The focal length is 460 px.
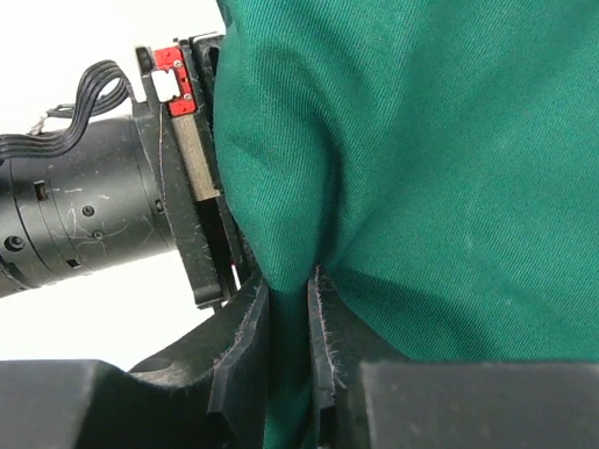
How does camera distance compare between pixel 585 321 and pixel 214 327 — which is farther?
pixel 585 321

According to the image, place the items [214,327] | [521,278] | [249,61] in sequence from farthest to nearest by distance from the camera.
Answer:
[521,278], [249,61], [214,327]

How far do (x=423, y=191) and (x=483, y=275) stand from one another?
0.106ft

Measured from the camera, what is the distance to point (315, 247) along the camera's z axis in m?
0.139

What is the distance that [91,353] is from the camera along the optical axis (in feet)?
1.161

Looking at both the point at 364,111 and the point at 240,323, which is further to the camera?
the point at 364,111

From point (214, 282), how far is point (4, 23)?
0.326 metres

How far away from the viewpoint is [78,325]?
356 mm

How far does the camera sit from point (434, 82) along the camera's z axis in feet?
0.431

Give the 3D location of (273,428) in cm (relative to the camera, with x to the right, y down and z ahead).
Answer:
(-0.7, 5.8, 13.0)

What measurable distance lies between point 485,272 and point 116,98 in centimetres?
13.3

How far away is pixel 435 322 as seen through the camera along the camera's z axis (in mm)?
147

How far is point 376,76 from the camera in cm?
12.7

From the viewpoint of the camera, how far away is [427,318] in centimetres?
14.7

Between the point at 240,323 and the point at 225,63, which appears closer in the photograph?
the point at 240,323

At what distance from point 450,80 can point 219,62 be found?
6.7 cm

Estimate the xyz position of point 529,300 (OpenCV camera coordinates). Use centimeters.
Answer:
(7.3, 2.4, 14.5)

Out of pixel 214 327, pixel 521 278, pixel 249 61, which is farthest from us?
pixel 521 278

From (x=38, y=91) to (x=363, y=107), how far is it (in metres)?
0.307

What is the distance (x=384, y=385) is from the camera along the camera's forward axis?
1.28 inches

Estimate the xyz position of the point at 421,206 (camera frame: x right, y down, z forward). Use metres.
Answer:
(0.039, -0.006, 0.146)

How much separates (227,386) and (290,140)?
3.01 inches

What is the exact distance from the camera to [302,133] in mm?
126
